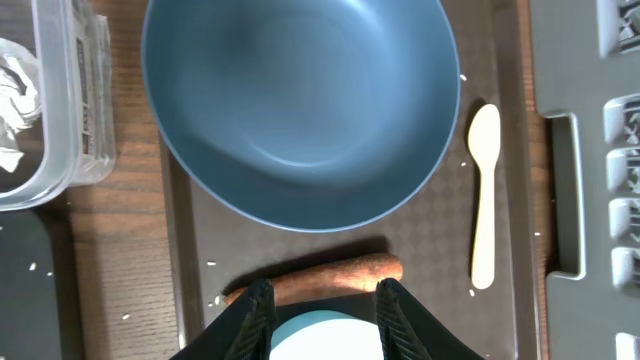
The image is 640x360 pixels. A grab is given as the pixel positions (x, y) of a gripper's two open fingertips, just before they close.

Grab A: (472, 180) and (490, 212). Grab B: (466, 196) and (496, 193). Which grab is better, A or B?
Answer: B

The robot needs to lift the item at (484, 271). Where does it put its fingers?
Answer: [[465, 197], [497, 195]]

